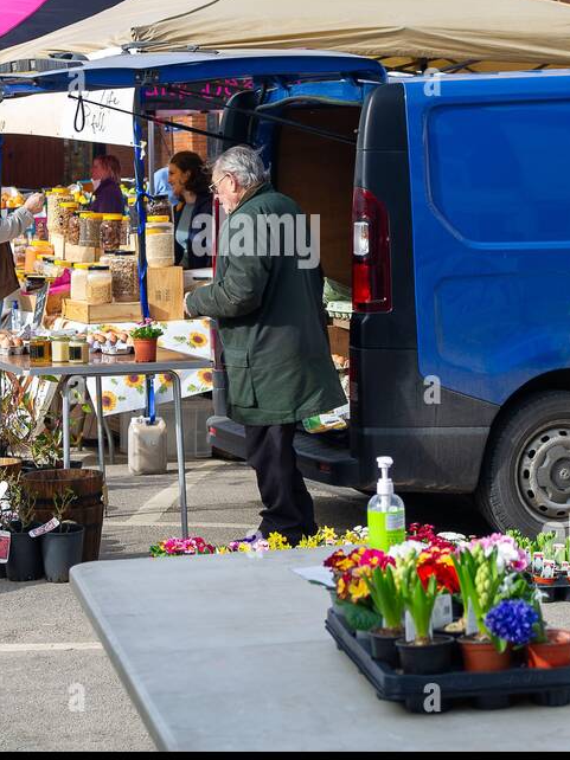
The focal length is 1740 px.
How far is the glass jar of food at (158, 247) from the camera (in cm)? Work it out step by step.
Edge pixels: (158, 222), (161, 267)
Actual size ≈ 30.1 cm
Size in the image = √((161 - 158)² + (267 - 222)²) = 45 px
Depth = focal length · actual size / size in the image = 1740 · 30.1 / 45 = 1163.9 cm
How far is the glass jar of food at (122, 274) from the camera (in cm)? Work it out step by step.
Edge pixels: (121, 251), (124, 302)
Actual size ≈ 34.9 cm
Size in the image = √((124 - 121)² + (302 - 251)²) = 51 px
Depth = focal length · actual size / size in the image = 1740 · 34.9 / 51 = 1190.7 cm
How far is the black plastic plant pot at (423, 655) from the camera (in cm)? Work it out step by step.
Edge pixels: (399, 660), (458, 652)
Actual size ≈ 12.0 cm
Size in the image = √((458 - 399)² + (660 - 652)²) = 60 px
Depth = focal length · actual size / size in the image = 1740 · 12.0 / 60 = 348.0 cm
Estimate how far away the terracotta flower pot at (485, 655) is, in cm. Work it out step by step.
Edge pixels: (462, 655), (511, 655)
Actual size ≈ 10.1 cm
Size in the image = 511 - 462 = 49 px
Depth = focal length · actual size / size in the image = 1740 · 10.1 / 49 = 358.7 cm
